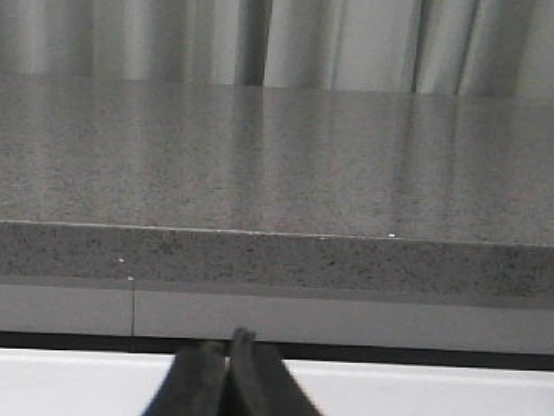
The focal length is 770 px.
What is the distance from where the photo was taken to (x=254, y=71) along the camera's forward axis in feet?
3.762

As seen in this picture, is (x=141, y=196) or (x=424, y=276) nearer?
(x=424, y=276)

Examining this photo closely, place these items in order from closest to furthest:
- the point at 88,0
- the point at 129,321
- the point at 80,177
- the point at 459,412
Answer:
the point at 459,412
the point at 129,321
the point at 80,177
the point at 88,0

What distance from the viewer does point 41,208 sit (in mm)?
537

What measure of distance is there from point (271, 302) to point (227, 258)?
0.164 ft

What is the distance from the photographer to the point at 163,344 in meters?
0.554

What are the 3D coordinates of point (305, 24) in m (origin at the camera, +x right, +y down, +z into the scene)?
(0.041, -0.267, 1.125)

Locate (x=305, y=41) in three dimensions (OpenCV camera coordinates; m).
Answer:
(0.042, -0.244, 1.135)

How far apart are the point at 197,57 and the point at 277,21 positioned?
0.435 ft

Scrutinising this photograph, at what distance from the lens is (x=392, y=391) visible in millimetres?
521

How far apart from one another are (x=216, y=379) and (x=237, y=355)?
0.034 ft

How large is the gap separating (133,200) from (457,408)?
0.268m

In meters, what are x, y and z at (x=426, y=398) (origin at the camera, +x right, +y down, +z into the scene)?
(0.099, 0.126, 0.517)

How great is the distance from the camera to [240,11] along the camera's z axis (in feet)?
3.597

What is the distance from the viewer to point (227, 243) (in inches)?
20.42

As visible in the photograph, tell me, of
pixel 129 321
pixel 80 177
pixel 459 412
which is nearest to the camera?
pixel 459 412

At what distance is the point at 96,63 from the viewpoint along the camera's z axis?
1133mm

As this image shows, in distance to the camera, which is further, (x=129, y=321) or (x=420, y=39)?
(x=420, y=39)

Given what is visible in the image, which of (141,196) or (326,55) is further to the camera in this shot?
(326,55)

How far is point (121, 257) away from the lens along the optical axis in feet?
1.700

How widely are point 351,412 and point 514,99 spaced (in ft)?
2.431

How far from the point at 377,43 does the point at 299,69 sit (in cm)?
11.8

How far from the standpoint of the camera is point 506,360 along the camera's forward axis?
1.854 feet
